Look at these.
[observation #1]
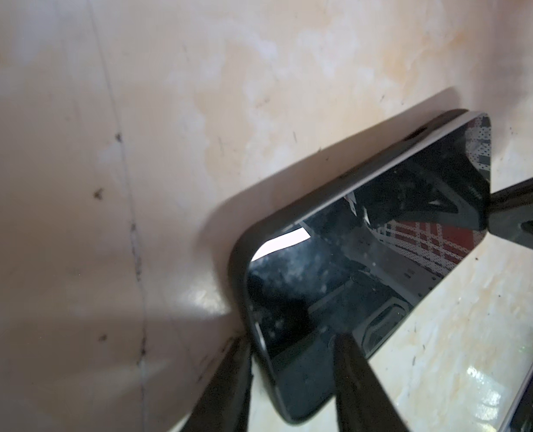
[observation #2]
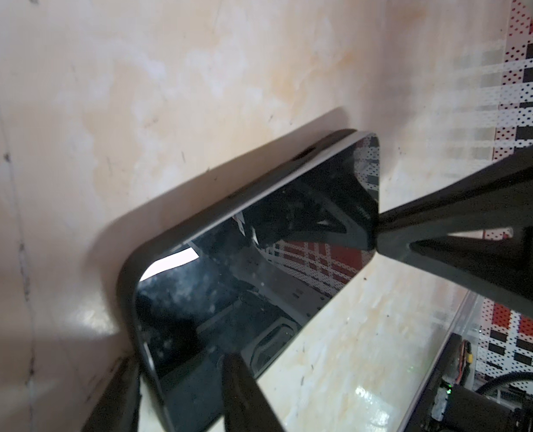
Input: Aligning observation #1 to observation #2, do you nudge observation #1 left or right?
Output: left
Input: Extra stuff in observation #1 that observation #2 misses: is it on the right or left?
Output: left
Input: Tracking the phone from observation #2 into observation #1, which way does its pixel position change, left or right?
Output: right
